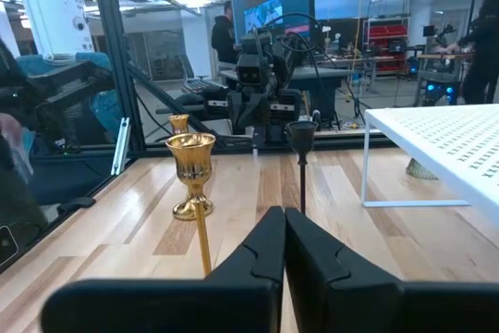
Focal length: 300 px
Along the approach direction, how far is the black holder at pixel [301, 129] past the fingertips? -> ~208 mm
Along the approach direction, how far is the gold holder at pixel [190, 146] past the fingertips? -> ~89 mm
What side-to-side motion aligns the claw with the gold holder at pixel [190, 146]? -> left 52 mm
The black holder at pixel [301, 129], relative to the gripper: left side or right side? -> right
